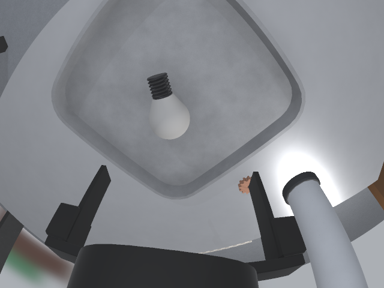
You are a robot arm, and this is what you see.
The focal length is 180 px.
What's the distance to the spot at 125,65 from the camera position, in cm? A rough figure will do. 21 centimetres
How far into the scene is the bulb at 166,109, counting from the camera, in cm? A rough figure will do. 20 centimetres
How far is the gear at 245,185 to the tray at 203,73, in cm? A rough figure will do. 21 centimetres
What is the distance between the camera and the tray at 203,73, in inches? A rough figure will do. 9 inches
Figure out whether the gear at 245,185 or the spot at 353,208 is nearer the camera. The gear at 245,185
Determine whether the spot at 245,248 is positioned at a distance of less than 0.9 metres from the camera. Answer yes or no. No
